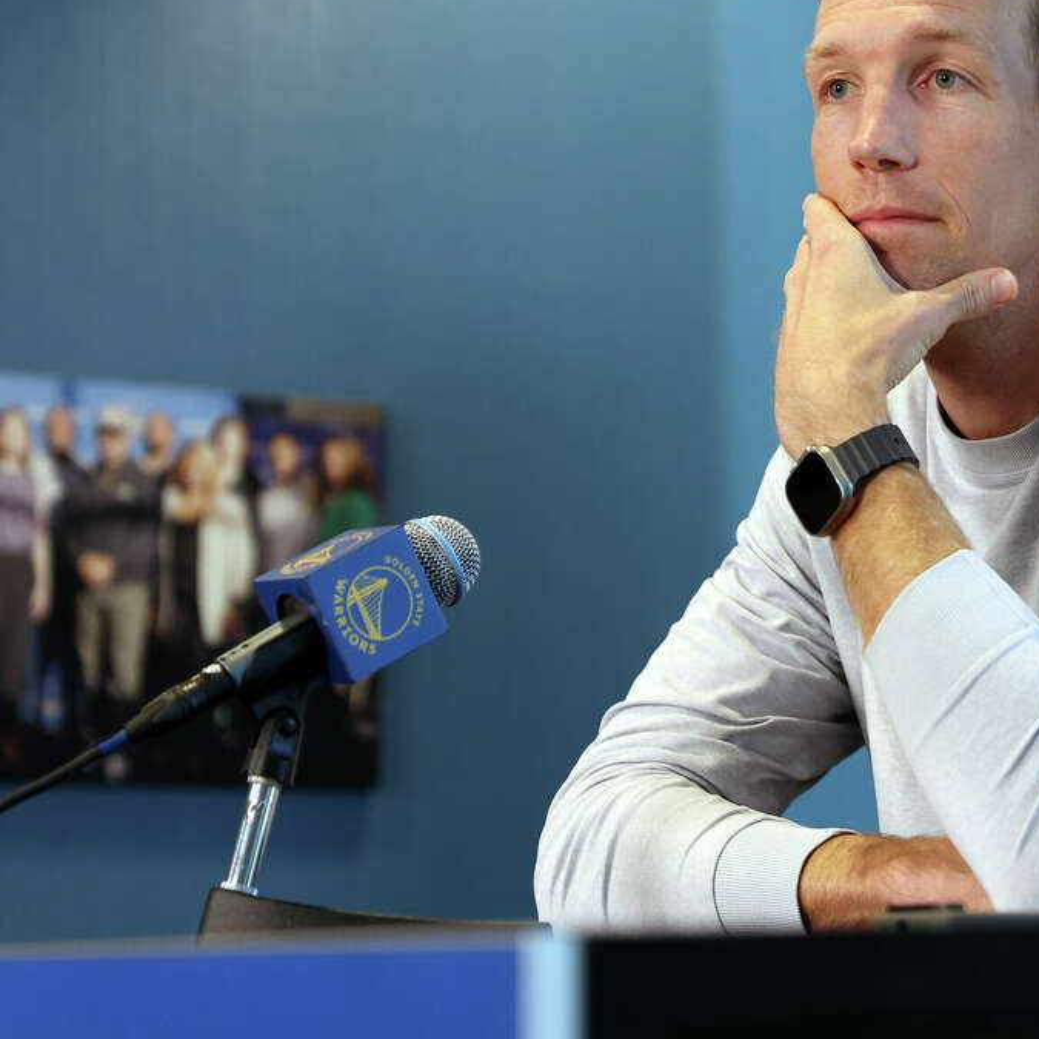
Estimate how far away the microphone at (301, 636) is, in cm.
294.1
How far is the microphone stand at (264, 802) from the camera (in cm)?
293.6
